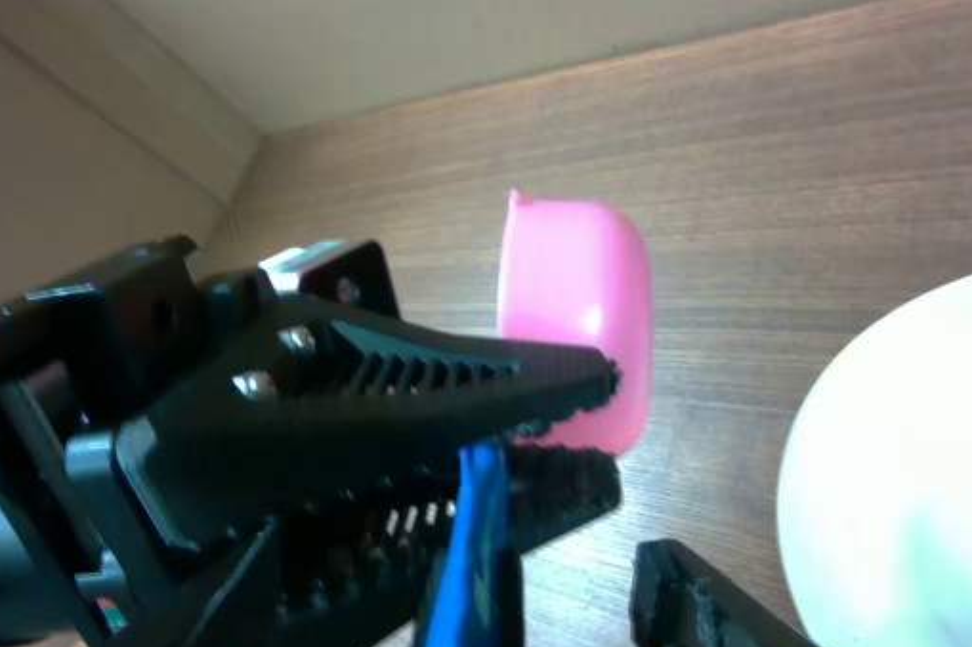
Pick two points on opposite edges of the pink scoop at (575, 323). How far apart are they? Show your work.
Real size ~ 3.4 cm
Opposite edges: (496, 318), (652, 329)
Apparent size = sqrt((652 - 496)**2 + (329 - 318)**2) = 156 px
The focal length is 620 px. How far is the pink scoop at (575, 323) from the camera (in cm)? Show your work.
Distance = focal length * real size / apparent size = 620 * 3.4 / 156 = 13.5 cm
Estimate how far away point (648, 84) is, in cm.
46.2
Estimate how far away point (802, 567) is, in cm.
19.8
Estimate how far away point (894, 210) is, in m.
0.32
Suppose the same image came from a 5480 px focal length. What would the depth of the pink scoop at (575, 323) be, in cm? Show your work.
Distance = focal length * real size / apparent size = 5480 * 3.4 / 156 = 119.4 cm
